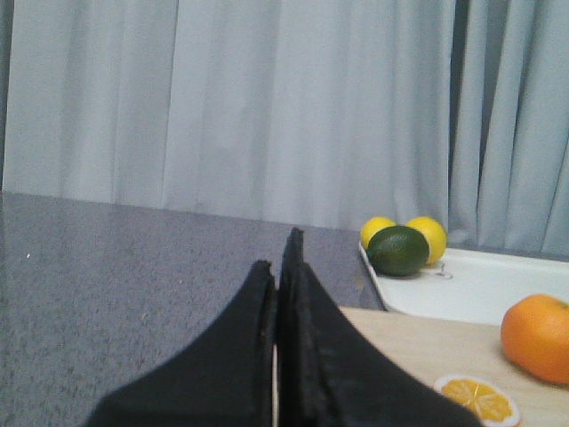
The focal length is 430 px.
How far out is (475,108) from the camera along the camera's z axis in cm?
76.2

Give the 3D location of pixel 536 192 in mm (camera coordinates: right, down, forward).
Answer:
(456, -2, 798)

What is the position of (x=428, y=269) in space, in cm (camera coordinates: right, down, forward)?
(20.6, 10.9, 62.7)

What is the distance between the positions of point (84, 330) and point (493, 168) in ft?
2.322

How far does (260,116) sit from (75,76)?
12.57 inches

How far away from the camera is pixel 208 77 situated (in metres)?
0.748

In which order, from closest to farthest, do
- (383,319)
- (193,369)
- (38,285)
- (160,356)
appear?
1. (193,369)
2. (160,356)
3. (383,319)
4. (38,285)

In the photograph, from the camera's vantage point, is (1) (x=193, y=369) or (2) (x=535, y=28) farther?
(2) (x=535, y=28)

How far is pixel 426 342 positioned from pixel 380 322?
4.4cm

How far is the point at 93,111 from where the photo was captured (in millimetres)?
757

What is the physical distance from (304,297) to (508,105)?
788mm

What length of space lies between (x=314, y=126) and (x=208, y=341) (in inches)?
28.07

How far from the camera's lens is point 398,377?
0.225 ft

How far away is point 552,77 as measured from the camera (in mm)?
753

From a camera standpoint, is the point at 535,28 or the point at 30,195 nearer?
the point at 535,28

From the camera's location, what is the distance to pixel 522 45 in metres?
0.744

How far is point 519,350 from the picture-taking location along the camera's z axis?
350 millimetres

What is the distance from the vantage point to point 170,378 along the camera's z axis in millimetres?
64

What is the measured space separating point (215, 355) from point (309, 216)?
2.425 feet

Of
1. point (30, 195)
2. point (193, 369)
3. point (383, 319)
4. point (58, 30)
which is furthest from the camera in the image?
point (30, 195)

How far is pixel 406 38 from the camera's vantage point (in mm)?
740

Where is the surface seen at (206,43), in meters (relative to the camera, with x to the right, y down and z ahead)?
(-0.133, -0.254, 0.740)

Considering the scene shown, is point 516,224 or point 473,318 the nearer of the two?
point 473,318
